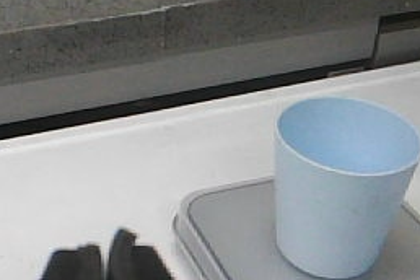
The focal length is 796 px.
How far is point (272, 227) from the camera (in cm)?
48.9
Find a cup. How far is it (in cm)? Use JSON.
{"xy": [341, 183], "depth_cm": 41.2}
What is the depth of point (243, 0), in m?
0.643
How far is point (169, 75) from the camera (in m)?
0.671
